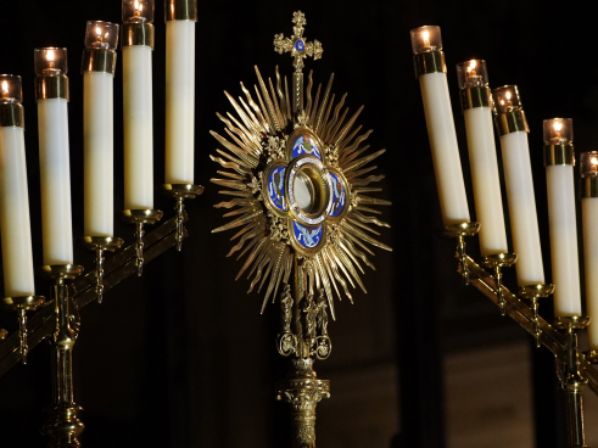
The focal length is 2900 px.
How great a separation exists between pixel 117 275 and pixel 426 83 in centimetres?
106

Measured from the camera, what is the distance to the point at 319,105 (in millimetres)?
6366

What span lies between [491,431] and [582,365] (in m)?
1.45

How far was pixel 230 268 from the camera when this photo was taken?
669 cm

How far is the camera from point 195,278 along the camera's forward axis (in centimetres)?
658

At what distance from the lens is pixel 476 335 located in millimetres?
7277

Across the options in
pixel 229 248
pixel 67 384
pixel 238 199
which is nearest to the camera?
pixel 67 384

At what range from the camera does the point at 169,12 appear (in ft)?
16.8

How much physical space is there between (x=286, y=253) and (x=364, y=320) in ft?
4.48

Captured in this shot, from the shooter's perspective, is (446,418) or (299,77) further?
(446,418)

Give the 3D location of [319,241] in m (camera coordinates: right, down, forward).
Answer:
(0.04, 0.03, 5.75)

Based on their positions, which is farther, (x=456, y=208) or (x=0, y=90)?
(x=456, y=208)

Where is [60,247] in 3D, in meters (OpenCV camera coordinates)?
(-0.37, 0.04, 4.51)

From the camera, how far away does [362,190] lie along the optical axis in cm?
600

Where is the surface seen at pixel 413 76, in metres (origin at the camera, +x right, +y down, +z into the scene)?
(0.29, -0.38, 7.48)

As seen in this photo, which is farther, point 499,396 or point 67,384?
point 499,396

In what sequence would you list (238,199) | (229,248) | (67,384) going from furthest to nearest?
(229,248), (238,199), (67,384)

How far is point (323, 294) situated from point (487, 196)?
484 mm

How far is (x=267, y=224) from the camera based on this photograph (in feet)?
18.4

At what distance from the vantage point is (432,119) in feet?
18.5

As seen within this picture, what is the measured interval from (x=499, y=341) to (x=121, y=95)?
3.72 ft

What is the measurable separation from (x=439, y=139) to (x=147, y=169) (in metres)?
1.04

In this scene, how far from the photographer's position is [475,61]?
19.1 ft
